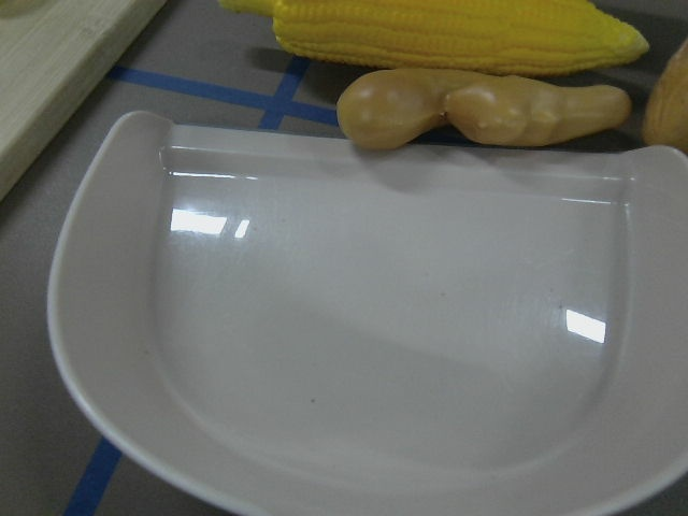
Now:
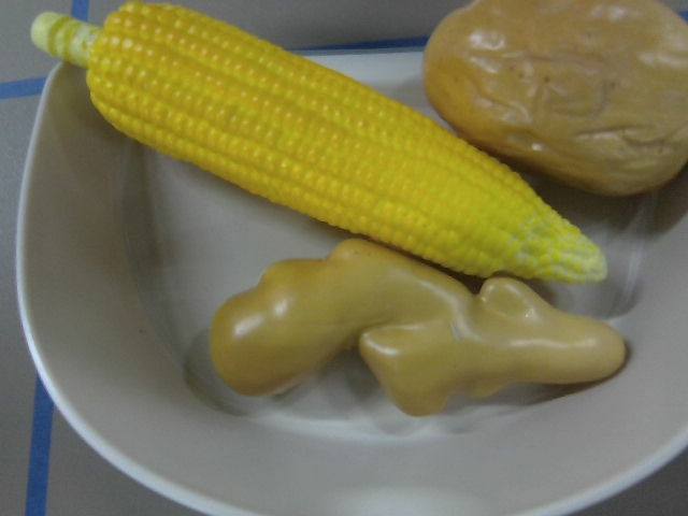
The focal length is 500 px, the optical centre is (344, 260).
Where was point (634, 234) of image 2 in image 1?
out of view
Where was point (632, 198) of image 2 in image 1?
out of view
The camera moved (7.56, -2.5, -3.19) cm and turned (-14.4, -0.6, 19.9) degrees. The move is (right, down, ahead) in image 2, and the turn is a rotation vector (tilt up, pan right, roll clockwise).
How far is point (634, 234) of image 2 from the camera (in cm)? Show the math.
Same point in image 1: out of view, so can't triangulate
Estimated depth ≈ 17.5 cm
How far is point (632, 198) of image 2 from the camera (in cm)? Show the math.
Same point in image 1: out of view, so can't triangulate
Estimated depth ≈ 17.6 cm
